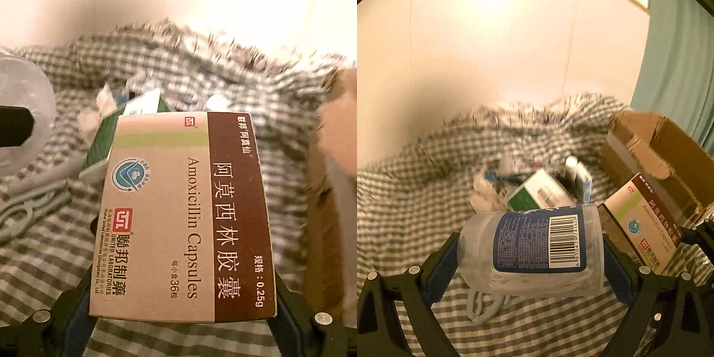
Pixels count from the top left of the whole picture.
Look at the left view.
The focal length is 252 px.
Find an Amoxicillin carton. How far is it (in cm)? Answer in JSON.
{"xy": [184, 213], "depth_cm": 8.9}
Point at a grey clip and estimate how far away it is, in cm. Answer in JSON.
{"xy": [29, 209], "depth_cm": 21.4}
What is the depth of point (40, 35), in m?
0.37
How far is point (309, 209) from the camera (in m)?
0.23
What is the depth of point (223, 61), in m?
0.33
